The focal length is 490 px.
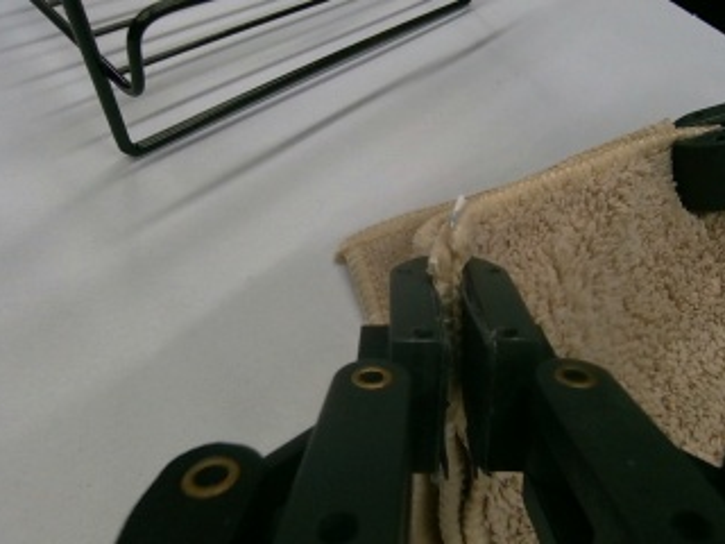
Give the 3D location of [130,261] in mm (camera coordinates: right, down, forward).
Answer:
(-68, -3, 148)

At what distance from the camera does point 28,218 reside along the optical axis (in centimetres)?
14.9

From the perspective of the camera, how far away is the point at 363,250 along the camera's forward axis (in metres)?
0.163

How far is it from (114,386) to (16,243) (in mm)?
54

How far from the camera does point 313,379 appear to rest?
0.455ft

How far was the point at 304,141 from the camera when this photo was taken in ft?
0.607

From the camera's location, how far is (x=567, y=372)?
64 millimetres

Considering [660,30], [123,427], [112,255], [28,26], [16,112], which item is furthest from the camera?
[660,30]

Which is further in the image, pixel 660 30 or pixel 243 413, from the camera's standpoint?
pixel 660 30

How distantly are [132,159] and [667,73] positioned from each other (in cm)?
27.3

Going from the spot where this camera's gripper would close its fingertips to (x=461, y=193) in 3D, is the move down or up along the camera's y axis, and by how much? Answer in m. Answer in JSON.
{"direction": "up", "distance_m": 0.036}

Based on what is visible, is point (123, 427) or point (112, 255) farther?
point (112, 255)

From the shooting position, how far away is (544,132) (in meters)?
0.214

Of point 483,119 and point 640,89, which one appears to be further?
point 640,89

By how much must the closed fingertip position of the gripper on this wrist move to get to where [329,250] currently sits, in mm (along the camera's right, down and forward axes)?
(-28, -14, 50)

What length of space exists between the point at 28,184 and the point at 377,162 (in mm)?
113

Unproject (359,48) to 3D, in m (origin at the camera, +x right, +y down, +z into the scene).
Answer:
(-0.001, -0.100, 0.220)

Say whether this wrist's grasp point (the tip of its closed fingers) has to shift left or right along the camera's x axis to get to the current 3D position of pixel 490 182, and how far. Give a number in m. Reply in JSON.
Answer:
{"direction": "right", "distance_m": 0.033}

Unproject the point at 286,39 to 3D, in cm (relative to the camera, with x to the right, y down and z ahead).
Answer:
(-3.3, -10.1, 21.5)

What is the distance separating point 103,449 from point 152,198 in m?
0.077

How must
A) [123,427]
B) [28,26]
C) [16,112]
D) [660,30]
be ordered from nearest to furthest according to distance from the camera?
[123,427] < [16,112] < [28,26] < [660,30]

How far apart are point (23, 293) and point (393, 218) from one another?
111mm

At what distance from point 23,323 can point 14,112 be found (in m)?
0.079

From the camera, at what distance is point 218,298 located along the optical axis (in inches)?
5.77

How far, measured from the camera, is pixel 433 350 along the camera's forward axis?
70 mm

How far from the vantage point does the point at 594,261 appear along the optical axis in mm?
110

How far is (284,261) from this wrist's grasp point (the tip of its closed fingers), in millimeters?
62
